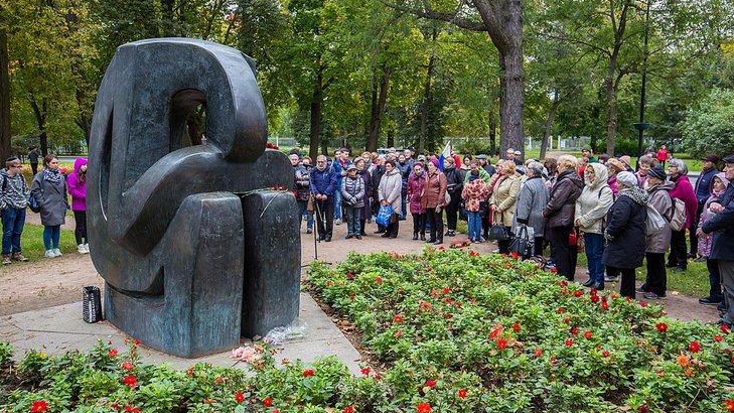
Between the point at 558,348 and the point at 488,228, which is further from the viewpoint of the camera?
the point at 488,228

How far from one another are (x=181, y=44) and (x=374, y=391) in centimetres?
391

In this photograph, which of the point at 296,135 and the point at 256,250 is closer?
the point at 256,250

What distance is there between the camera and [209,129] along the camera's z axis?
5826 mm

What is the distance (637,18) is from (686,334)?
748 inches

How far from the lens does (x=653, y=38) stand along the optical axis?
72.1 ft

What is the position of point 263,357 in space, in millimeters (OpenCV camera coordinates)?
(-836, 1214, 4639)

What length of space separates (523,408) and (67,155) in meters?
65.5

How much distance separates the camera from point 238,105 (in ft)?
18.0

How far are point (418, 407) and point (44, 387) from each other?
2.98 metres

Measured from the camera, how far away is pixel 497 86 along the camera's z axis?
1675cm

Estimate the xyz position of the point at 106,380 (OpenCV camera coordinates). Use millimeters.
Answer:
(-1895, 1262, 4189)

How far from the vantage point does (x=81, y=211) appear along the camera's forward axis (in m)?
11.3

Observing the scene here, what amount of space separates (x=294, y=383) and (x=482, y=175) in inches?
358

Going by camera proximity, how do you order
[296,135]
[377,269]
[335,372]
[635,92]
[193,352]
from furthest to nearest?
1. [296,135]
2. [635,92]
3. [377,269]
4. [193,352]
5. [335,372]

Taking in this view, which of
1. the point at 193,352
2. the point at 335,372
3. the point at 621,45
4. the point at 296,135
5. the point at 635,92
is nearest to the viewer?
the point at 335,372

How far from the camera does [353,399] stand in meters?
4.18

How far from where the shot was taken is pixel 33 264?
10649 mm

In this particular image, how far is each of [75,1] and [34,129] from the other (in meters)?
23.5

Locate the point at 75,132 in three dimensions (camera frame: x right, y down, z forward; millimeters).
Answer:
(-18581, -4711, 36674)

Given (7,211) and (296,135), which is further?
(296,135)

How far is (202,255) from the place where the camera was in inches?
213

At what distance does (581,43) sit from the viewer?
2279cm
